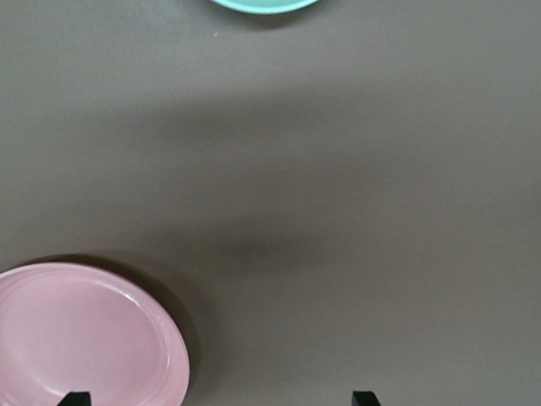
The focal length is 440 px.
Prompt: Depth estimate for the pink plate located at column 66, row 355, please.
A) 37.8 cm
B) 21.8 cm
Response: A

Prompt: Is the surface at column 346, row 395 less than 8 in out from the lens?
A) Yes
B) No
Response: B

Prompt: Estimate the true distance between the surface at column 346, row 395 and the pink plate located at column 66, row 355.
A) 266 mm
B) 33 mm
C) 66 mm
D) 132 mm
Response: A

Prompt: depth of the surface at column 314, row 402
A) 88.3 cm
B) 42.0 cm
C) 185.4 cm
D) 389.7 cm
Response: B

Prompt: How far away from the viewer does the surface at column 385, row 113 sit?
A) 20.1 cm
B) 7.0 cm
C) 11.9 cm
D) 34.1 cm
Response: D

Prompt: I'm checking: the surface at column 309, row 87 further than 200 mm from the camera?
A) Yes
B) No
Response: A

